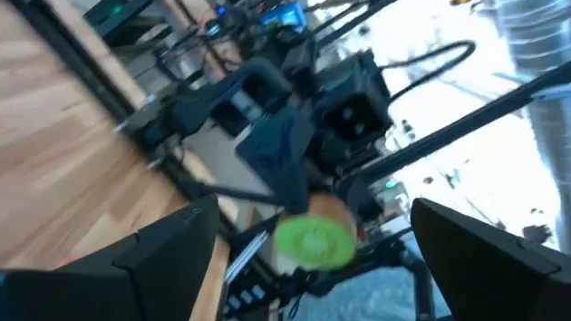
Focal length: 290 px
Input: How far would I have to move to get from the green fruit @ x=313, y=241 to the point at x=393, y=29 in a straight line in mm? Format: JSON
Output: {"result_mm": 4436}
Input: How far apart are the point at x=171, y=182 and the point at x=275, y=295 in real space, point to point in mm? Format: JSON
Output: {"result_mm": 463}
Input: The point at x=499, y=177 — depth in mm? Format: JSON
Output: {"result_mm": 3439}
